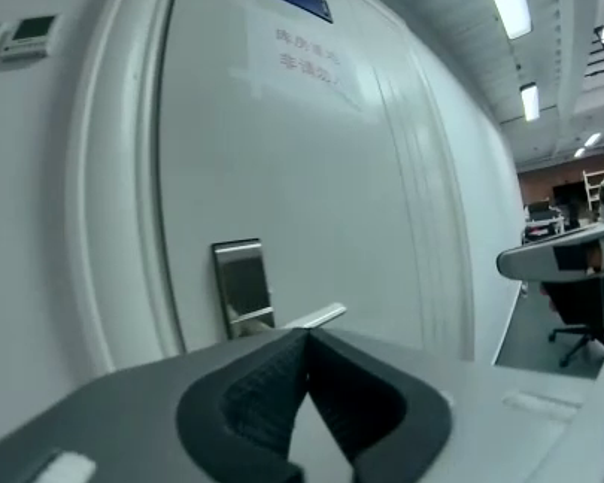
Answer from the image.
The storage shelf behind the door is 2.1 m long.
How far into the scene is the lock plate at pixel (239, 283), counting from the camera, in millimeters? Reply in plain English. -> The distance from the camera to the lock plate at pixel (239, 283) is 290 mm.
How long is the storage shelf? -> 2.1 m
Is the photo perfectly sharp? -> No, it's somewhat blurry.
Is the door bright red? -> No, it's whitish.
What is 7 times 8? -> 56
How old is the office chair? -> Can't tell from the photo.
